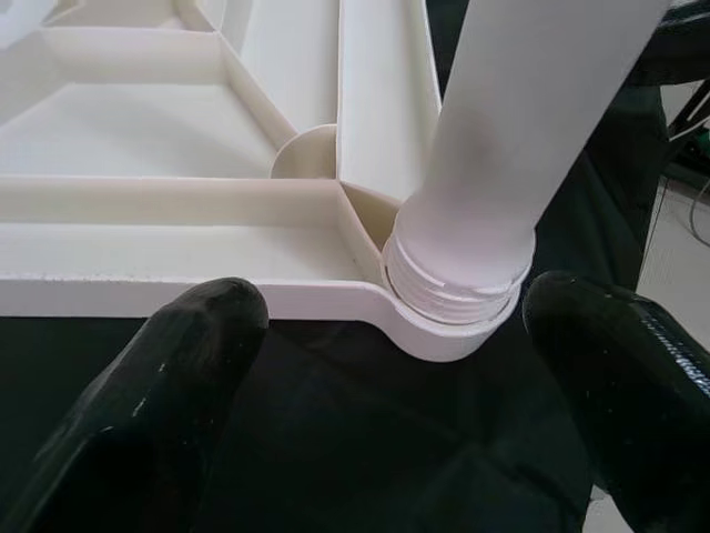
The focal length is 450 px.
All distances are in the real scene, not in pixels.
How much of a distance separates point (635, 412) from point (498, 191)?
6.5 centimetres

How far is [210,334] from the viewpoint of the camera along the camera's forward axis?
0.241 ft

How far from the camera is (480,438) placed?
0.168 meters

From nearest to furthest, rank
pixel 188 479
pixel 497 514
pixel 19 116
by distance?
pixel 188 479, pixel 497 514, pixel 19 116

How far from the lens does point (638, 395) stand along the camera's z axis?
0.066 m

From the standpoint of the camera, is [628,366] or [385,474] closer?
[628,366]

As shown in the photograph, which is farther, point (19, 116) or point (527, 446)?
point (19, 116)

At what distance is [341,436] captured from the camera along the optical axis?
165mm

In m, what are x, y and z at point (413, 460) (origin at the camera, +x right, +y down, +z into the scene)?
(0.019, 0.070, 0.162)

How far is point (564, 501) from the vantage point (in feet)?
0.536

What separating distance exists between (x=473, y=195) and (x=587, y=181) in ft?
0.589

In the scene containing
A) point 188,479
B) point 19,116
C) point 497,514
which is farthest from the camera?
point 19,116

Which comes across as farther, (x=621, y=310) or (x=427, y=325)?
(x=427, y=325)

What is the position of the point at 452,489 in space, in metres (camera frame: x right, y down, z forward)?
(0.033, 0.078, 0.158)

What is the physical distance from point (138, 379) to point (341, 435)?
116mm

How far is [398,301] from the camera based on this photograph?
0.169m

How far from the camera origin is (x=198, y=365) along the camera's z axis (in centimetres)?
6.9

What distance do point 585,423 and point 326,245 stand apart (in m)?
0.140

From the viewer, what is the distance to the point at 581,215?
0.814 feet

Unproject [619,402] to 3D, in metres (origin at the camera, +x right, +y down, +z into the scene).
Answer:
(0.040, 0.021, 0.069)

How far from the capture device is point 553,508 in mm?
161

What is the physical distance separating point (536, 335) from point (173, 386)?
6.9cm

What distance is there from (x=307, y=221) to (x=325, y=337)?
0.172ft
